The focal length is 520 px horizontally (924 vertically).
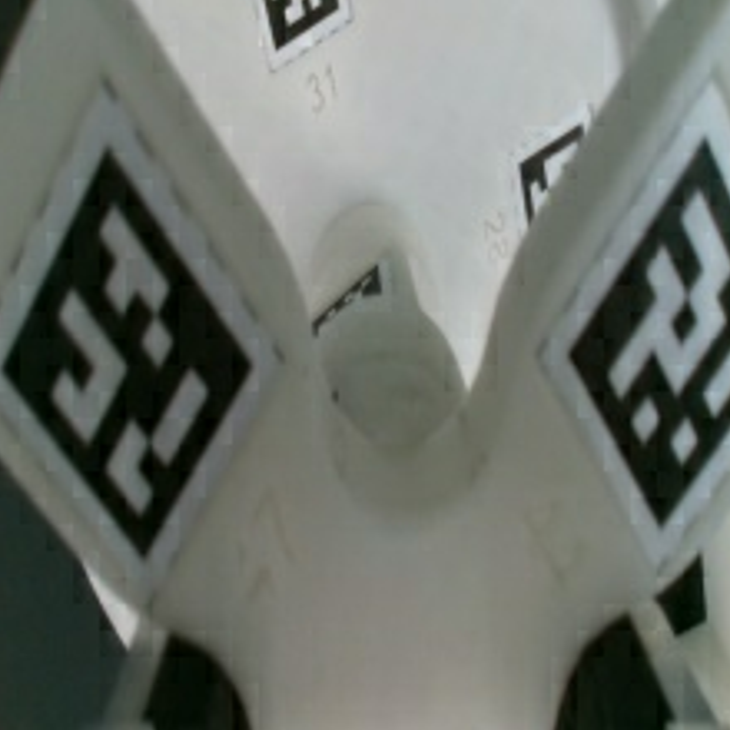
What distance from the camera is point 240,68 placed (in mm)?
155

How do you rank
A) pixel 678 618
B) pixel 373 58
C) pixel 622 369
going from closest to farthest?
pixel 622 369
pixel 373 58
pixel 678 618

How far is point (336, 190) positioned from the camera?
16.4 centimetres

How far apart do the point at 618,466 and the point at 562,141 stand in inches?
4.50

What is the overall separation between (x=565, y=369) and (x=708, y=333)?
0.016 meters

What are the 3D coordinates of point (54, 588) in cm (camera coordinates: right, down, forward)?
(-11.3, 4.6, 19.3)

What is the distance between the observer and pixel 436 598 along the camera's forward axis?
67 millimetres

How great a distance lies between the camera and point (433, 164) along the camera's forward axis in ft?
0.535

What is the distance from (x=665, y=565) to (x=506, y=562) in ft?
0.064

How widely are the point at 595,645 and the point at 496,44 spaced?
11.6 centimetres

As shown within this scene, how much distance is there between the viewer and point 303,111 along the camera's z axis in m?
0.159

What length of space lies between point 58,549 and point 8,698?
46mm

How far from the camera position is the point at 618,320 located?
0.187ft

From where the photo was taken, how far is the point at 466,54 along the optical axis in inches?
6.17

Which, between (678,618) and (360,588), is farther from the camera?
(678,618)

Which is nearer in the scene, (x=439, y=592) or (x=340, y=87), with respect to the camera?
(x=439, y=592)

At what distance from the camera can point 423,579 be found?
0.067 meters

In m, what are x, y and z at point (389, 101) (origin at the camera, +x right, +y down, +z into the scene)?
(0.008, -0.045, 0.159)

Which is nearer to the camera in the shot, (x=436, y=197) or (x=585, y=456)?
(x=585, y=456)

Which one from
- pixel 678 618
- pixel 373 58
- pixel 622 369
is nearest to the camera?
pixel 622 369

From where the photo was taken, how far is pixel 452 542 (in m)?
0.066

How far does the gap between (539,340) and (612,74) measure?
12.4 centimetres

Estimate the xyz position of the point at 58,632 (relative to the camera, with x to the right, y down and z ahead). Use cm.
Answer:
(-11.4, 5.6, 19.7)
